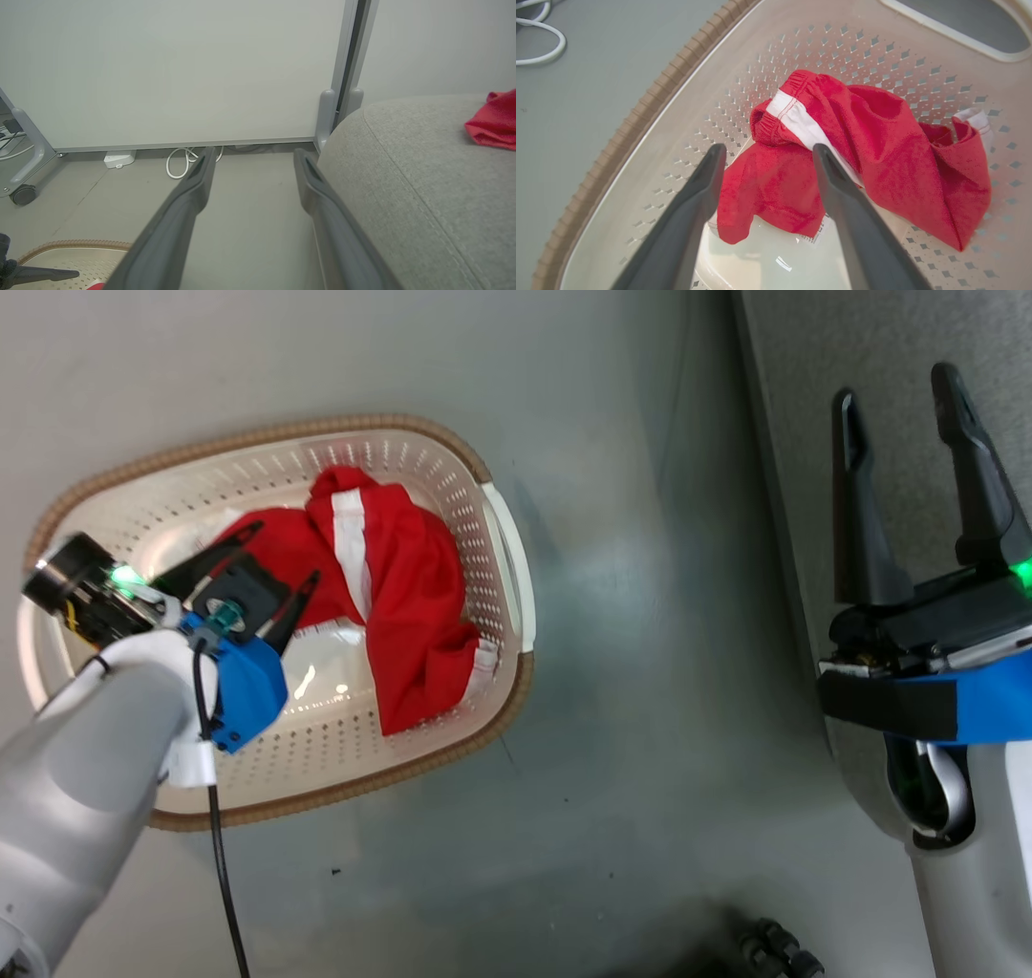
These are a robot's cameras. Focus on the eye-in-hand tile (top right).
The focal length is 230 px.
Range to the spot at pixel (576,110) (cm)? 30.5
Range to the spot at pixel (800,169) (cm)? 18.7
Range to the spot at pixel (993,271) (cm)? 13.1
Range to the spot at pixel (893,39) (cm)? 16.4
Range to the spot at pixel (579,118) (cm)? 30.2
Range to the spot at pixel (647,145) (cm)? 14.7
